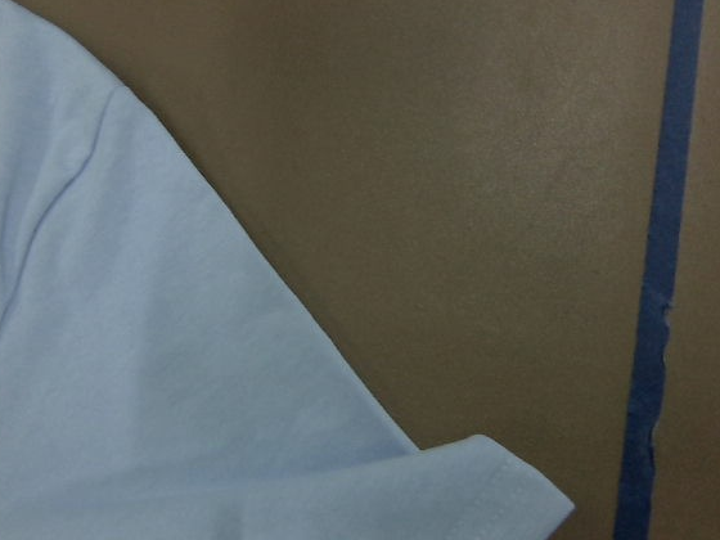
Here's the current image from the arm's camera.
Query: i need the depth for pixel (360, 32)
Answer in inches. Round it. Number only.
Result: 9
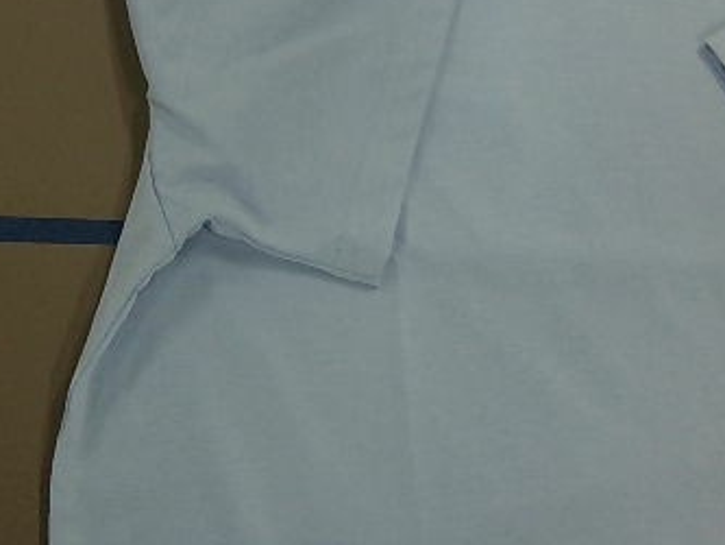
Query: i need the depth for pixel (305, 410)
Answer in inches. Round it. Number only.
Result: 16
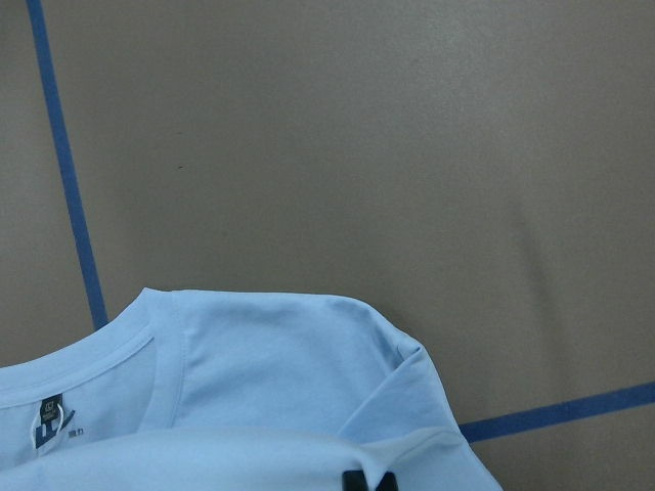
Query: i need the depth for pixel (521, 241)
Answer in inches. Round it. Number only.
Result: 10
